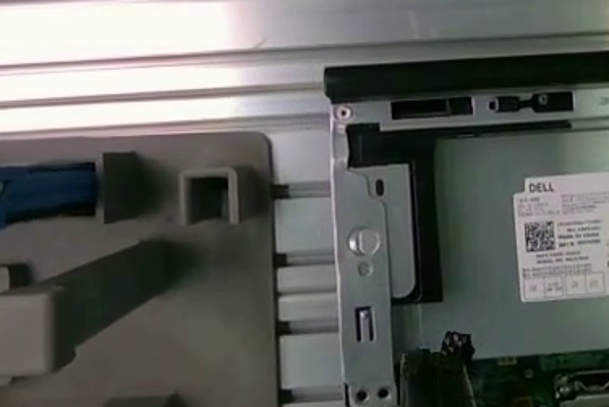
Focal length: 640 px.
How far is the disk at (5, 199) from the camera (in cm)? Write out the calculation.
True size ≈ 2.3 cm
Endpoints: (3, 166), (8, 224)
Size in pixels = sqrt((8 - 3)^2 + (224 - 166)^2) = 58 px
Depth = focal length * true size / size in pixels = 640 * 2.3 / 58 = 25.4 cm
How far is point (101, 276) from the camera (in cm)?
28.5
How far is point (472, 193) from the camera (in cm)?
21.9
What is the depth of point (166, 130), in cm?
37.7
